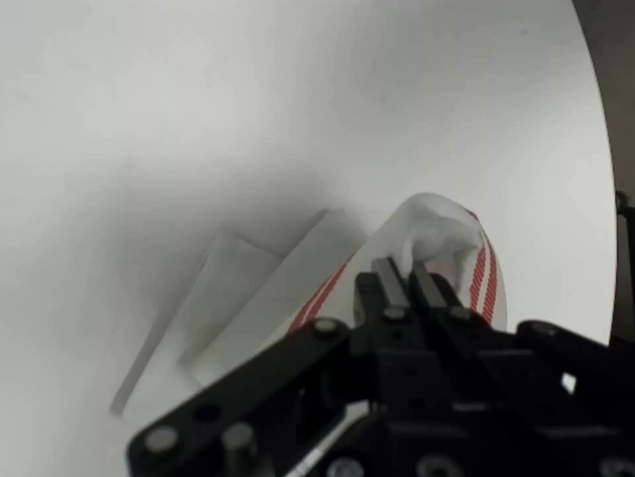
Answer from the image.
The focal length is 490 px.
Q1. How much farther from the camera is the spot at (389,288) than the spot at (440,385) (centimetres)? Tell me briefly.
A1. 5.3 cm farther.

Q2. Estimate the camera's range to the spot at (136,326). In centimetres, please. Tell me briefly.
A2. Looks like 31.6 cm.

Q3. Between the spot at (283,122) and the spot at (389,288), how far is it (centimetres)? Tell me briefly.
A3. Around 20.7 cm, point to point.

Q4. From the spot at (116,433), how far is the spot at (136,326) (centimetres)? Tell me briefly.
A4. About 7.3 cm.

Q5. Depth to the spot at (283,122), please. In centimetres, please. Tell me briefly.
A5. 32.6 cm, roughly.

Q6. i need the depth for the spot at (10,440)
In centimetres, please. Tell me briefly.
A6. 30.5 cm from the camera.

